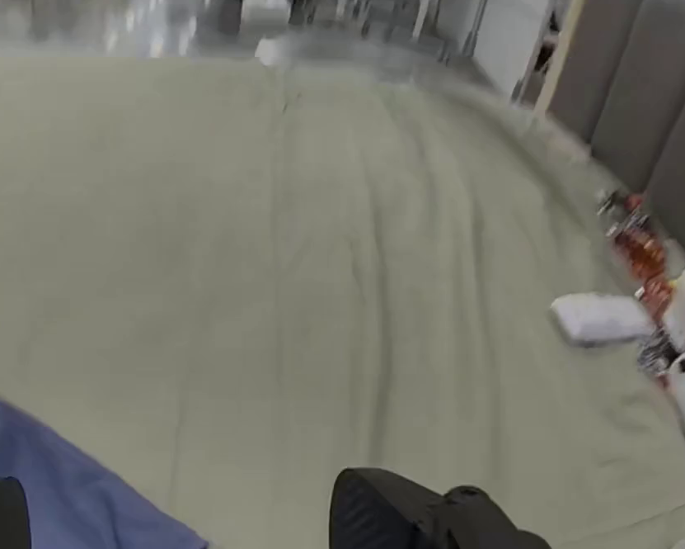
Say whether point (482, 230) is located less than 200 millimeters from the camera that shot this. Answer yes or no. No
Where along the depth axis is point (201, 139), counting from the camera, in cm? Approx. 48.3 centimeters
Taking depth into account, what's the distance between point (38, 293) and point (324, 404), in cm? Approx. 20.8 centimeters
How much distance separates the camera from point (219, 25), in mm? Approx. 2714 millimeters
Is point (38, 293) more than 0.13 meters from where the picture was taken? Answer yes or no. Yes
